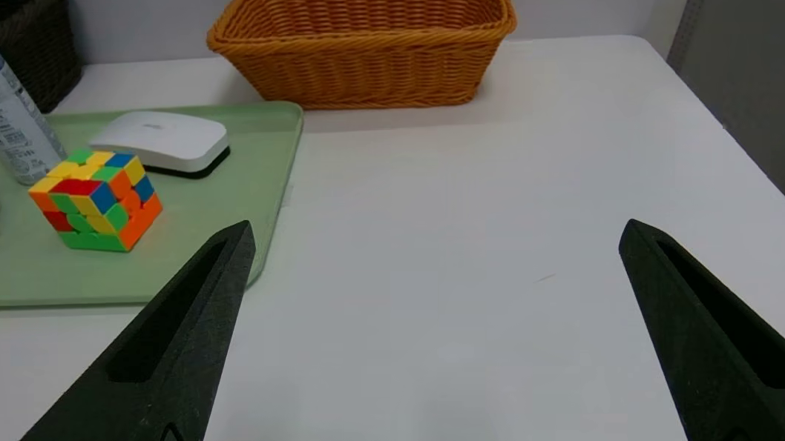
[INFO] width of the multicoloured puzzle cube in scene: 0.079 metres
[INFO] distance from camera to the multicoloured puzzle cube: 0.336 metres
